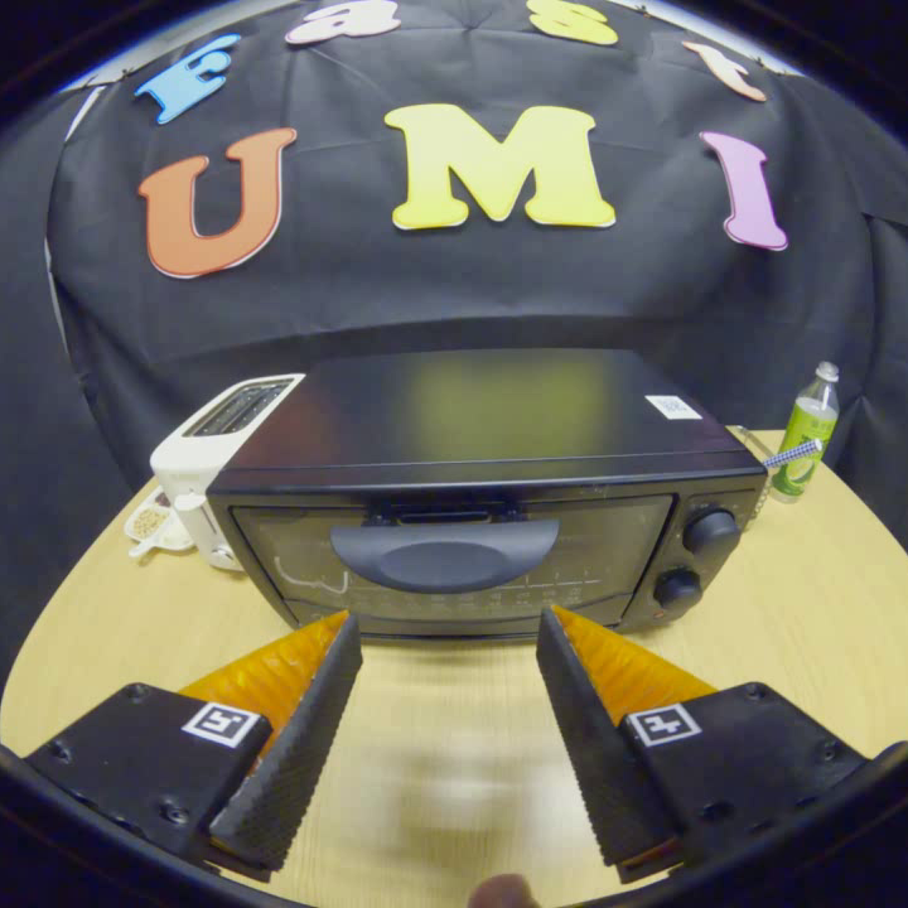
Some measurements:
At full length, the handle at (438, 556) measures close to 4 in.
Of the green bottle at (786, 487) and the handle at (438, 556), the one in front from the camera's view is the handle.
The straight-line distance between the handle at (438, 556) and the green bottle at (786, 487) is 18 in.
